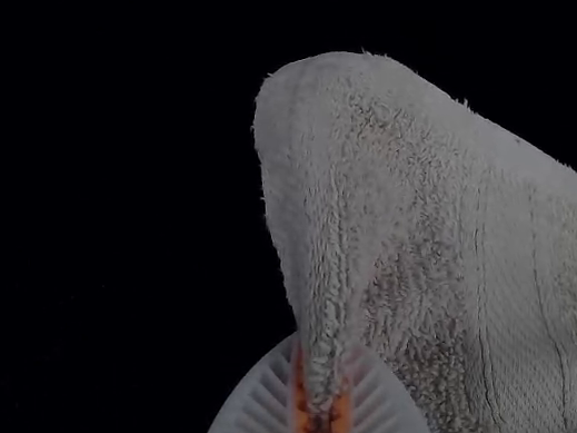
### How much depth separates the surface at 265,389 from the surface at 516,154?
Approx. 48 mm.

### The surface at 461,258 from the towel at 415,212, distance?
Approx. 17 mm.

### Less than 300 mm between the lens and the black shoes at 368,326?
I can't find the black shoes in this picture.

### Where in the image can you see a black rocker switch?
I can't find the black rocker switch in this picture.

